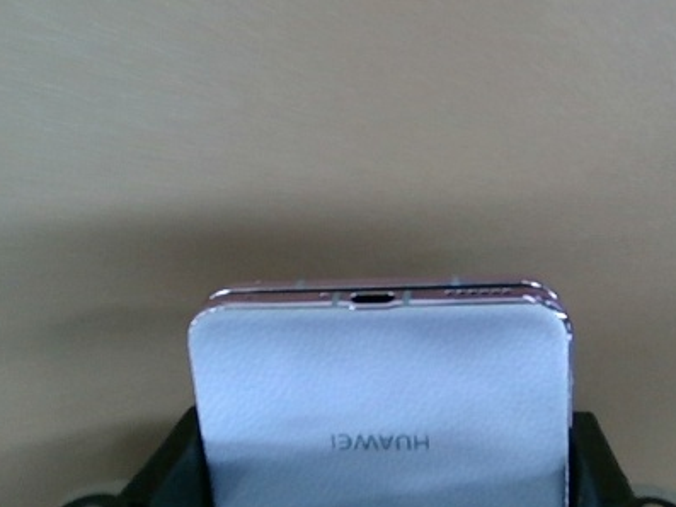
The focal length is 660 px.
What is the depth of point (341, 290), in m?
0.127
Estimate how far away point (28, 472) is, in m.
0.156
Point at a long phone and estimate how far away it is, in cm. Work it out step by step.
Position in the image: (387, 415)
Opposite edges: (201, 432), (567, 432)
Apparent size = 567 - 201 = 366 px
Real size ≈ 7.0 cm
Distance = focal length * real size / apparent size = 660 * 7.0 / 366 = 12.6 cm
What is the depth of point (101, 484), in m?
0.160
